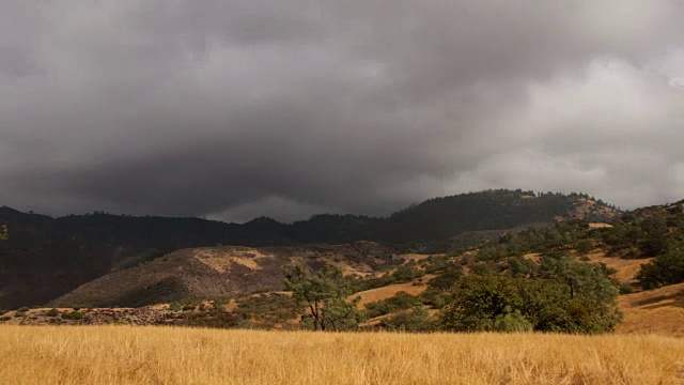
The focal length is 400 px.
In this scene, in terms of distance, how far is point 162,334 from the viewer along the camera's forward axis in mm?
13844

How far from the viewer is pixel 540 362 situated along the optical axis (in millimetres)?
8281

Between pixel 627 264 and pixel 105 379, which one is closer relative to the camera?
pixel 105 379

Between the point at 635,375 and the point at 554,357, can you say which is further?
the point at 554,357

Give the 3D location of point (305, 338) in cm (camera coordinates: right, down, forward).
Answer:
(-124, 489, 1351)

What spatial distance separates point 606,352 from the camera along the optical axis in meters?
9.02

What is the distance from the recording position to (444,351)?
9336mm

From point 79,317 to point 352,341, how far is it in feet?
201

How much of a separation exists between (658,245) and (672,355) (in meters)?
70.8

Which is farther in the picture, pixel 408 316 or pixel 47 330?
pixel 408 316

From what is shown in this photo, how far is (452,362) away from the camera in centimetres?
805

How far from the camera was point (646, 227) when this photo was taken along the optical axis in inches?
3068

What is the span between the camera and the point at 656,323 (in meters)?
28.7

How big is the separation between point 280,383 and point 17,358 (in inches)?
226

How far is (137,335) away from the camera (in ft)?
41.8

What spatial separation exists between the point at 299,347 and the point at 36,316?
69231 mm

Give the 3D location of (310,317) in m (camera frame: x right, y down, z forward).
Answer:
(-2.76, 10.91, 35.28)

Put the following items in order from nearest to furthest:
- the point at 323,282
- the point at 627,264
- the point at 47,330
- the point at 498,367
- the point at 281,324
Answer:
the point at 498,367 → the point at 47,330 → the point at 323,282 → the point at 281,324 → the point at 627,264

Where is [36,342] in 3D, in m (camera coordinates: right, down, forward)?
(-7.74, 3.81, 10.21)

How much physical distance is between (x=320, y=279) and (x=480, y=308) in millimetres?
15377

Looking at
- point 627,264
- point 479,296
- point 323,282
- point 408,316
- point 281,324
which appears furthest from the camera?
point 627,264

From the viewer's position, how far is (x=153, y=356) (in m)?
8.80

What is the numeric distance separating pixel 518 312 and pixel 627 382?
52.1 feet
